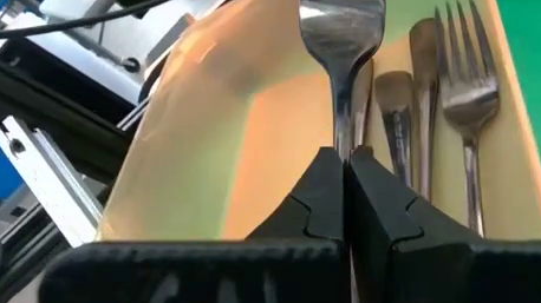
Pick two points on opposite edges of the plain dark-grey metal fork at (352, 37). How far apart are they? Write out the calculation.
Real span ≈ 2.3 cm
Opposite edges: (301, 35), (381, 39)
Span in the image = √((381 − 301)² + (39 − 35)²) = 80 px
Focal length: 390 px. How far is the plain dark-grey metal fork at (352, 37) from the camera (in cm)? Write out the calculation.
Distance from the camera = focal length × real span ÷ span in the image = 390 × 2.3 ÷ 80 = 11.2 cm
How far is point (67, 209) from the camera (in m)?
0.245
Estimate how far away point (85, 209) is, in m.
0.247
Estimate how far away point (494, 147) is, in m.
0.157
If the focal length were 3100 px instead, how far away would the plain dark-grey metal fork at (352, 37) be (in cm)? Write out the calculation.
Distance from the camera = focal length × real span ÷ span in the image = 3100 × 2.3 ÷ 80 = 89.1 cm
